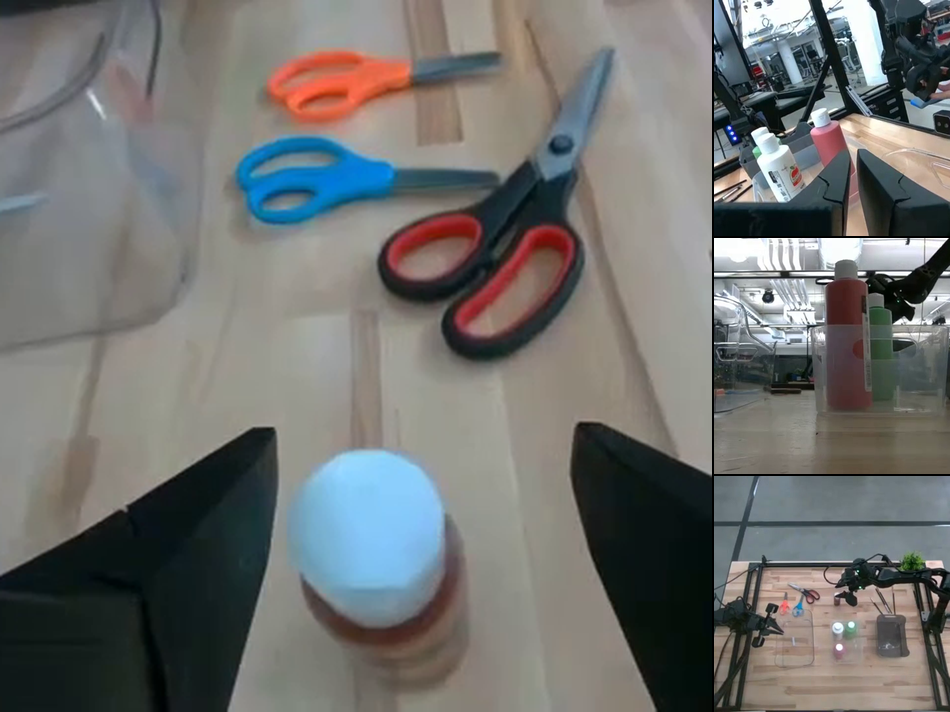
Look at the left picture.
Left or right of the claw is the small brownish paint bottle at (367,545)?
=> left
